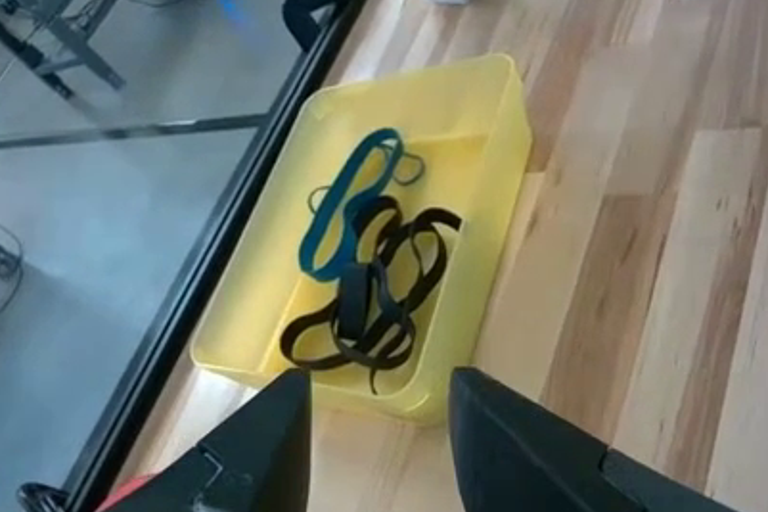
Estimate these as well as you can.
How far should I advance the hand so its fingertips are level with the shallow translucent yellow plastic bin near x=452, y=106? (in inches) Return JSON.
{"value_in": 15.9}
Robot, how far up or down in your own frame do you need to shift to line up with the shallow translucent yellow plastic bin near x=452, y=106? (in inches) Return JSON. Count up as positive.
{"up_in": 1.1}
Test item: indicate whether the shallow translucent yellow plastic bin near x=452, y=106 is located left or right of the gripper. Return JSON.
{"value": "right"}
